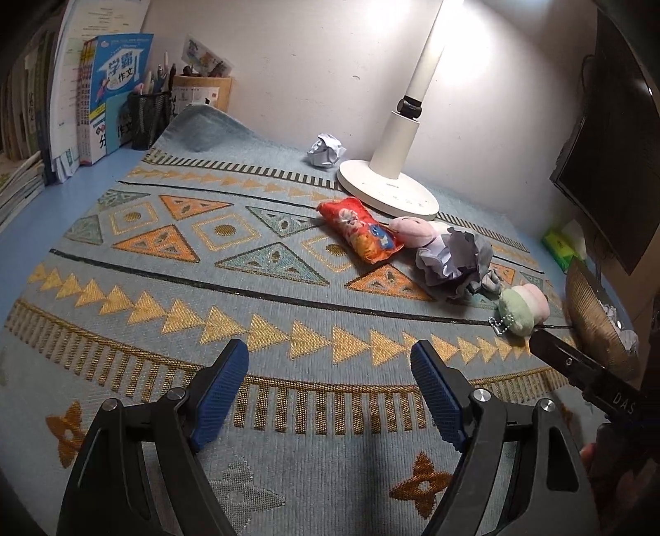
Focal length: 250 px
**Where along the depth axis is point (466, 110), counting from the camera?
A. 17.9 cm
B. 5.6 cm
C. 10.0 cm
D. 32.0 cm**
D

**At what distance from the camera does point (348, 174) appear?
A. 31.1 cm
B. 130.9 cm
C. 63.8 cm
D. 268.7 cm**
A

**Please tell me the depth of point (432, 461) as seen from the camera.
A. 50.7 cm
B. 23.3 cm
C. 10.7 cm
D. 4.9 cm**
C

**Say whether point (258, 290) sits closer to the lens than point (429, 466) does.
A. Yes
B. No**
B

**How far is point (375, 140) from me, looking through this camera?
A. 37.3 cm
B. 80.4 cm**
A

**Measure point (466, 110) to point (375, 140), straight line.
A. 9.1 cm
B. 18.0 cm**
B

